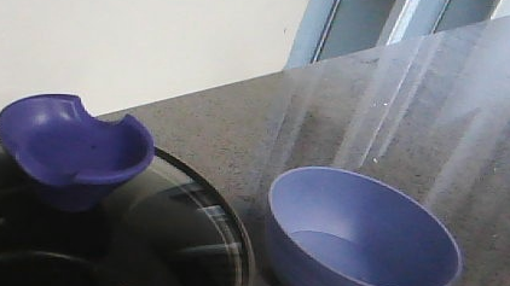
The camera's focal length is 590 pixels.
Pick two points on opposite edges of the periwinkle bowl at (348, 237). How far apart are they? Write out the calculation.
True size ~ 14.7 cm
Opposite edges: (266, 238), (460, 252)
Size in pixels = sqrt((460 - 266)**2 + (252 - 238)**2) = 195 px
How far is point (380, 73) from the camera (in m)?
0.930
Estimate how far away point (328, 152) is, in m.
0.680
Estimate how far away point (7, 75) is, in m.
0.527
